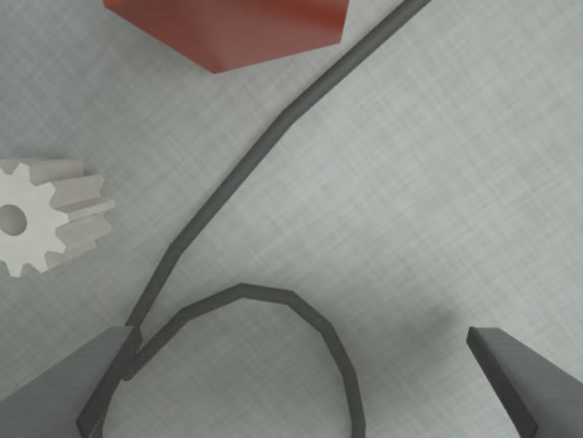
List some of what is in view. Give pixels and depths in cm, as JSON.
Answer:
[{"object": "gear", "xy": [39, 209], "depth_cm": 9.9}]

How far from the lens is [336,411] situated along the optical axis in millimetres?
133

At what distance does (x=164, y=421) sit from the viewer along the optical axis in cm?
14.0

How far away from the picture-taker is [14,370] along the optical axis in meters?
0.140

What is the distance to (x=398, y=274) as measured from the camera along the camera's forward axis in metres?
0.119

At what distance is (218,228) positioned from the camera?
0.394 ft

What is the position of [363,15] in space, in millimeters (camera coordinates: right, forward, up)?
(22, 101, 61)

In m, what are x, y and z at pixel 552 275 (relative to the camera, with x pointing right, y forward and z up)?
(0.086, 0.114, -0.018)

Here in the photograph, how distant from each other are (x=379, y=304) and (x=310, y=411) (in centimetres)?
5.0

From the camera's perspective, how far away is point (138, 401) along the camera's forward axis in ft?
0.455

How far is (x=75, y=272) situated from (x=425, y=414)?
13.8 centimetres

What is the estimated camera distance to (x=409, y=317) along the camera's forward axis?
12.2 centimetres

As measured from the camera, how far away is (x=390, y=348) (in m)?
0.125

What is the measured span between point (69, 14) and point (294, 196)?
93 mm

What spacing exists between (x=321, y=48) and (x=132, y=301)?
0.360 ft
